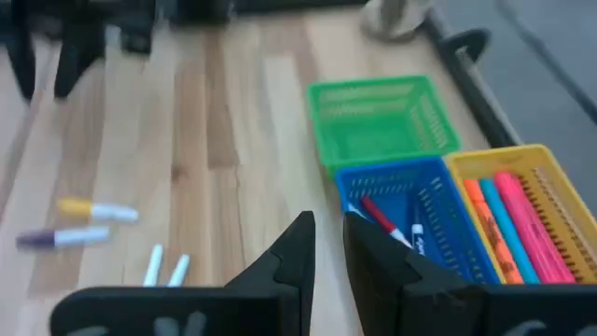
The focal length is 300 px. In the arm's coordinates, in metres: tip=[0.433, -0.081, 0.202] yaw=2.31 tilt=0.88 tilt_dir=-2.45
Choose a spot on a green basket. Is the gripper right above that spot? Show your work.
Green basket: at (382, 121)
Going straight down, the gripper lands at: (298, 298)
Offset right in the picture: about 0.112 m
Offset up in the picture: about 0.219 m
Picture right, in the arm's axes = (cos(yaw), sin(yaw)) = (cos(2.31), sin(2.31)) = (-0.674, 0.739)
Picture up, in the arm's axes = (-sin(yaw), cos(yaw)) = (-0.739, -0.674)
Move = offset right * picture right + offset up * picture up = 0.112 * (-0.674, 0.739) + 0.219 * (-0.739, -0.674) = (-0.237, -0.065) m
New position = tip + move = (0.433, -0.081) + (-0.237, -0.065) = (0.196, -0.146) m
Length of the move = sqrt((-0.237)^2 + (-0.065)^2) = 0.246 m
Lined up (within 0.02 m)? 0.246 >= 0.02, so no
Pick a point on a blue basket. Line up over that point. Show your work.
Blue basket: at (409, 219)
Going straight down, the gripper lands at: (298, 298)
Offset right in the picture: about 0.124 m
Offset up in the picture: about 0.081 m
Picture right, in the arm's axes = (cos(yaw), sin(yaw)) = (cos(2.31), sin(2.31)) = (-0.674, 0.739)
Picture up, in the arm's axes = (-sin(yaw), cos(yaw)) = (-0.739, -0.674)
Move = offset right * picture right + offset up * picture up = 0.124 * (-0.674, 0.739) + 0.081 * (-0.739, -0.674) = (-0.143, 0.037) m
New position = tip + move = (0.433, -0.081) + (-0.143, 0.037) = (0.290, -0.044) m
Length of the move = sqrt((-0.143)^2 + 0.037^2) = 0.148 m
Already lined up (within 0.02 m)? 0.148 >= 0.02, so no
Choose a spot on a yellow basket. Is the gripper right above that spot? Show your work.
Yellow basket: at (535, 163)
Going straight down, the gripper lands at: (298, 298)
Offset right in the picture: about 0.255 m
Offset up in the picture: about 0.130 m
Picture right, in the arm's axes = (cos(yaw), sin(yaw)) = (cos(2.31), sin(2.31)) = (-0.674, 0.739)
Picture up, in the arm's axes = (-sin(yaw), cos(yaw)) = (-0.739, -0.674)
Move = offset right * picture right + offset up * picture up = 0.255 * (-0.674, 0.739) + 0.130 * (-0.739, -0.674) = (-0.268, 0.101) m
New position = tip + move = (0.433, -0.081) + (-0.268, 0.101) = (0.165, 0.020) m
Length of the move = sqrt((-0.268)^2 + 0.101^2) = 0.286 m
Lined up (within 0.02 m)? 0.286 >= 0.02, so no
